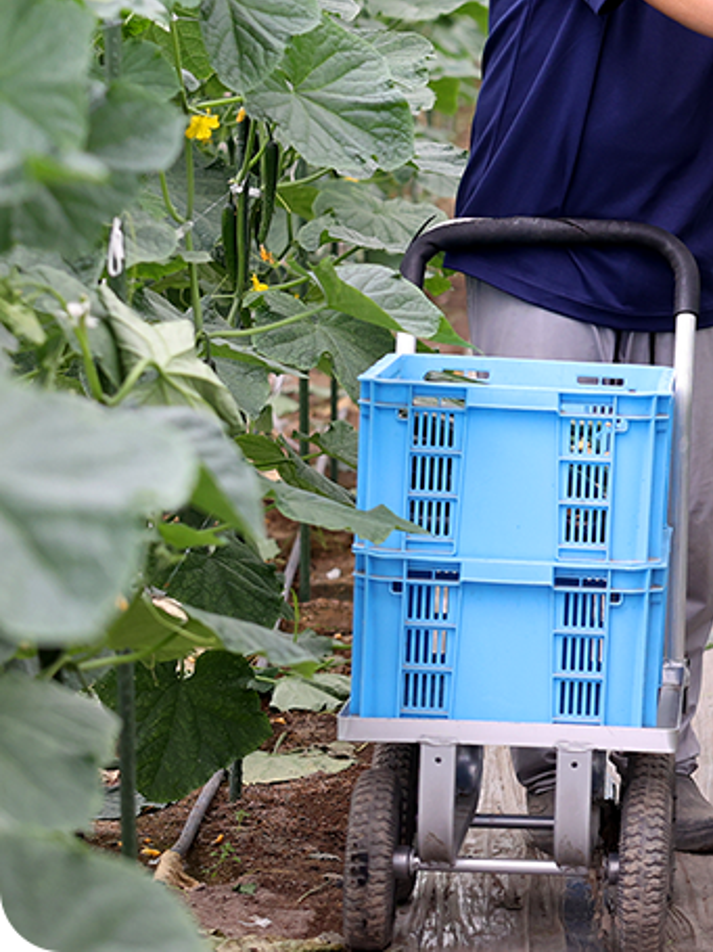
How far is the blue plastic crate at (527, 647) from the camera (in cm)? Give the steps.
Edge pixels: (354, 631), (664, 643)
Actual size ≈ 38.5 cm
Size in pixels = √((664 − 354)² + (643 − 631)²) = 310 px
Focal length ≈ 4980 px
Distance = focal length × actual size / size in pixels = 4980 × 38.5 / 310 = 618.5 cm
